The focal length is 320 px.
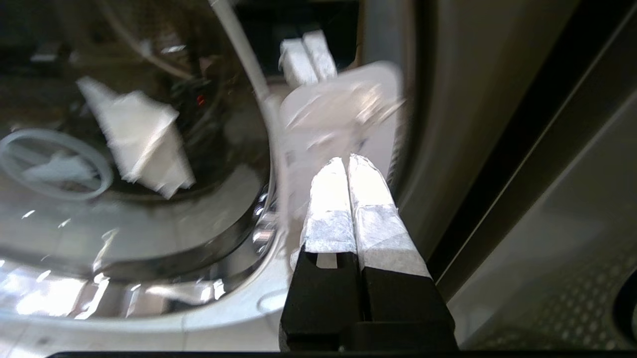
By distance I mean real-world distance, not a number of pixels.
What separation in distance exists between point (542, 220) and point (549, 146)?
0.209 feet

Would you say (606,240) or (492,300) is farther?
(492,300)

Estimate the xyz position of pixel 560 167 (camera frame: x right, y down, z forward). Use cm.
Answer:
(14.6, -0.7, 19.3)

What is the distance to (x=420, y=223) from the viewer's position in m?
0.28

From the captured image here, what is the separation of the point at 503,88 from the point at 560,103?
0.03 m

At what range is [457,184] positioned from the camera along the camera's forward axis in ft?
0.83

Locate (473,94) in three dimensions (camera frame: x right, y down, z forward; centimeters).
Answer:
(8.6, -4.7, 17.8)

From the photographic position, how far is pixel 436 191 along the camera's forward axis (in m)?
0.25

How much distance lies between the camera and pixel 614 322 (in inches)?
11.98

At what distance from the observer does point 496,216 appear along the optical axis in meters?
0.26

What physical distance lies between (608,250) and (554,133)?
0.11 metres

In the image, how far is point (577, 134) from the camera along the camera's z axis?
6.95 inches

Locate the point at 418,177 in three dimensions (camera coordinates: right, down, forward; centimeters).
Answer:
(7.1, -0.1, 22.9)

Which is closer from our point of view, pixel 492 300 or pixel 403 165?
pixel 403 165

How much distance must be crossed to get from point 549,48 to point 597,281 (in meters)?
0.21

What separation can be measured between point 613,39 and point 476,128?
74 mm

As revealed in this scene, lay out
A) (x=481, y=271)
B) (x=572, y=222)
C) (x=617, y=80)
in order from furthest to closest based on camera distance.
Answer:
(x=481, y=271) → (x=572, y=222) → (x=617, y=80)

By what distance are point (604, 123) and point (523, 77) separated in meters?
0.05

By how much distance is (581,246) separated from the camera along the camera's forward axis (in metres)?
0.23

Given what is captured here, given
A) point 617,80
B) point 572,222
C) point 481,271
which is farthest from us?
point 481,271

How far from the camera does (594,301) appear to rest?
0.945 feet

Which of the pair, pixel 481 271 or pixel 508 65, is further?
pixel 481 271

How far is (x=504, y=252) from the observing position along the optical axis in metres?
0.27
